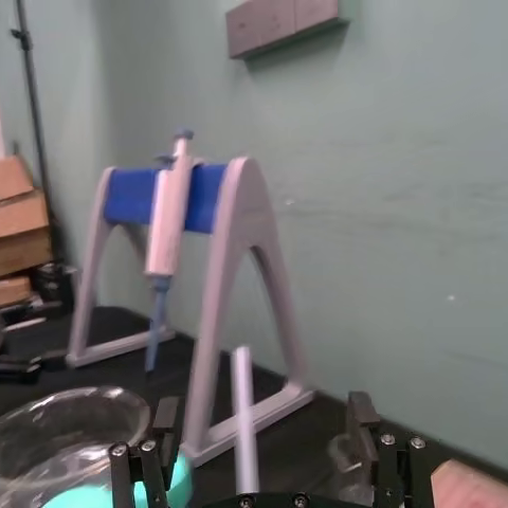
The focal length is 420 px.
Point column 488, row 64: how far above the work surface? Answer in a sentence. Relative to the work surface, the height of point column 488, row 64 is 380 mm.
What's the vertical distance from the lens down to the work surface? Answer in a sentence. The camera is 266 mm above the work surface.
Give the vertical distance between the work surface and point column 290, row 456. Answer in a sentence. Measured up from the work surface, point column 290, row 456 is at 0 mm.
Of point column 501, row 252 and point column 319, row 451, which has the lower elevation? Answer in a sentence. Of point column 501, row 252 and point column 319, row 451, point column 319, row 451 is lower.
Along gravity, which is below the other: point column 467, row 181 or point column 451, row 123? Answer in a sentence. Of point column 467, row 181 and point column 451, row 123, point column 467, row 181 is lower.
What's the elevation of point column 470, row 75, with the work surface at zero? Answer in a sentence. Point column 470, row 75 is 371 mm above the work surface.
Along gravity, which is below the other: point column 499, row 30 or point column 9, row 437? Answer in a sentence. The one that's lower is point column 9, row 437.
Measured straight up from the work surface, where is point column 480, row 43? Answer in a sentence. Point column 480, row 43 is 408 mm above the work surface.
